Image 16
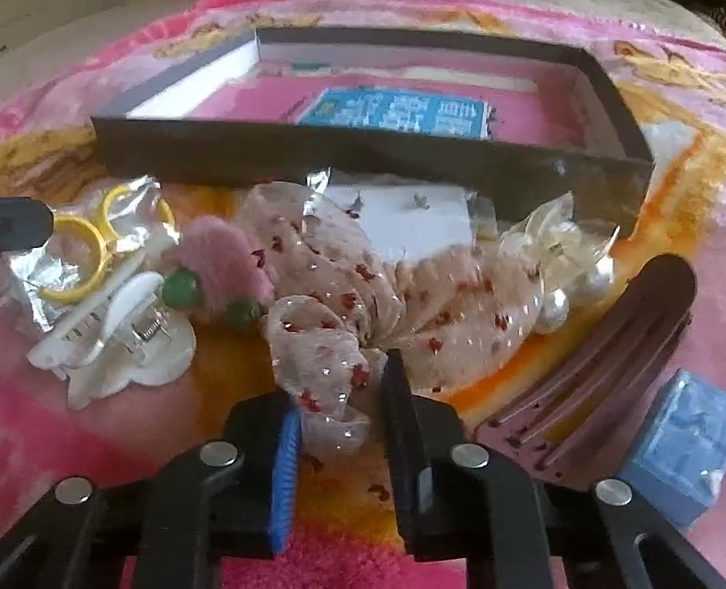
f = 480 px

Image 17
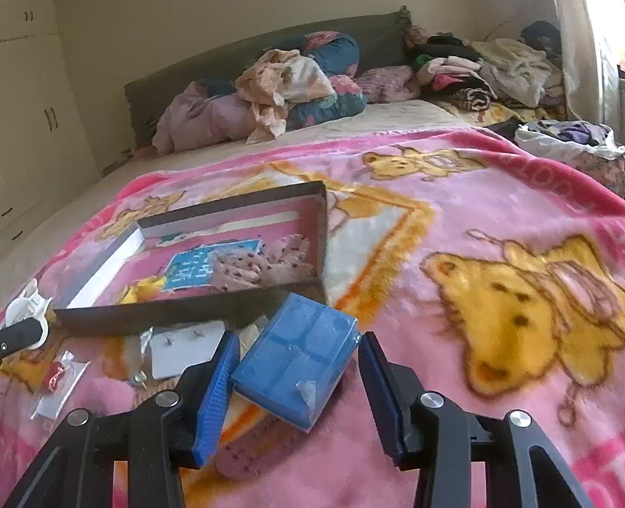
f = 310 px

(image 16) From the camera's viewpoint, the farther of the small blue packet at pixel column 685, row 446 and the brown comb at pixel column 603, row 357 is the brown comb.
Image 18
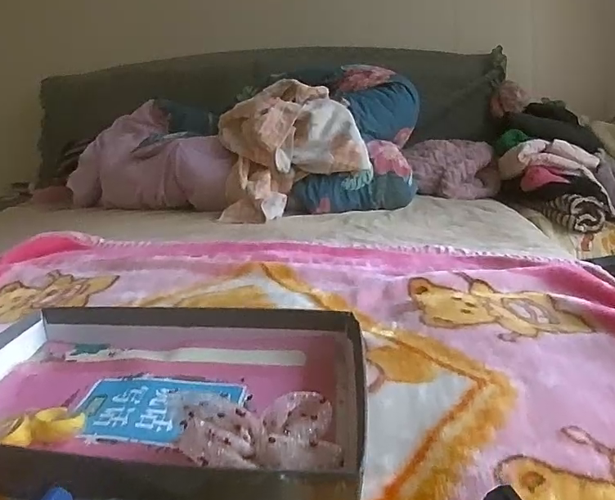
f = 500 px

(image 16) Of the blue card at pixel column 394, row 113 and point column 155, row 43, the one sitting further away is point column 155, row 43.
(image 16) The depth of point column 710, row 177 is 23.2 cm.
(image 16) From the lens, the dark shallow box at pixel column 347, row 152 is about 20.5 cm away.
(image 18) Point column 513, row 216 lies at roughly 128.5 cm from the camera.
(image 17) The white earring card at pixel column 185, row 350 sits 21.3 cm from the camera.
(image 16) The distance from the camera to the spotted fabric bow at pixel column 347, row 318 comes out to 13.0 cm.
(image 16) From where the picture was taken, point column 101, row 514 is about 6.4 cm away.
